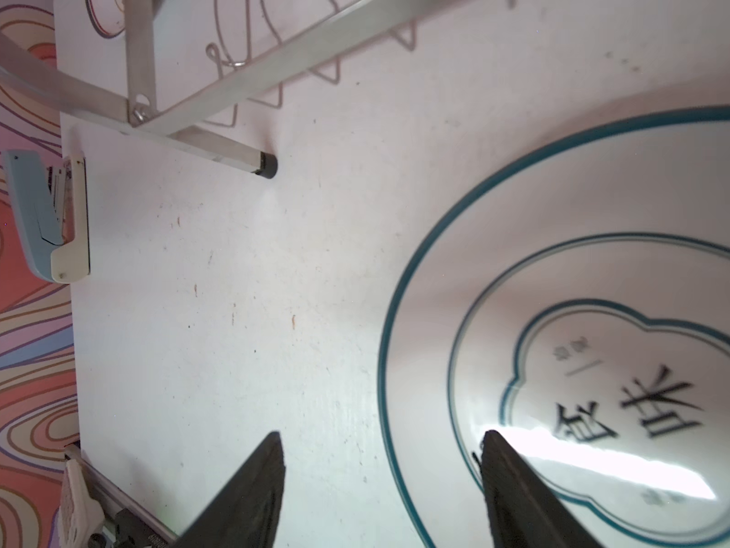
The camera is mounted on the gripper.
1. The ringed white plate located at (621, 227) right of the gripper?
Yes.
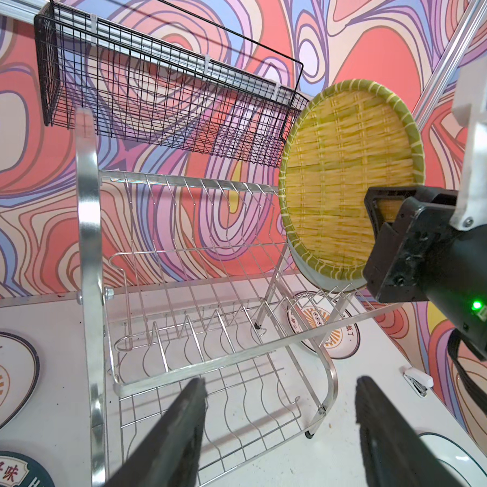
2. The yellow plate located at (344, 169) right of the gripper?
Yes.
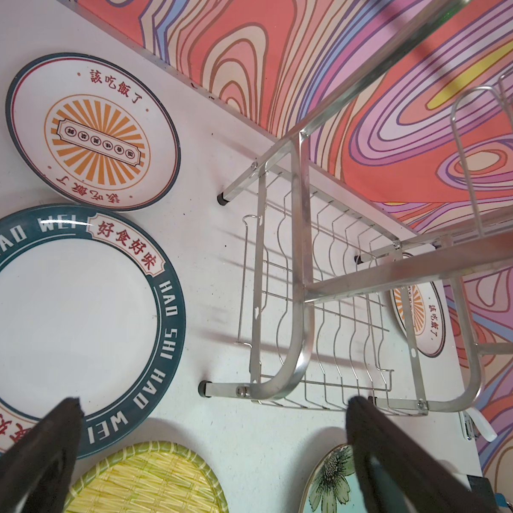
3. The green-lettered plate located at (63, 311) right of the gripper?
No.
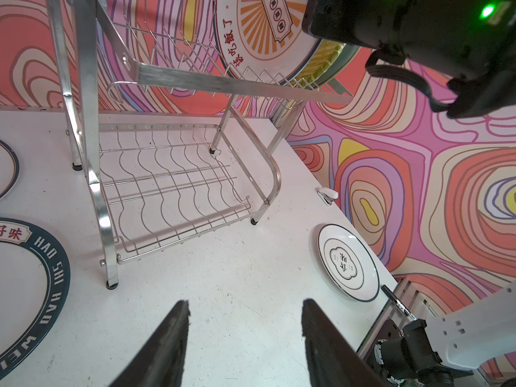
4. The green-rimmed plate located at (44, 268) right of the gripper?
No.
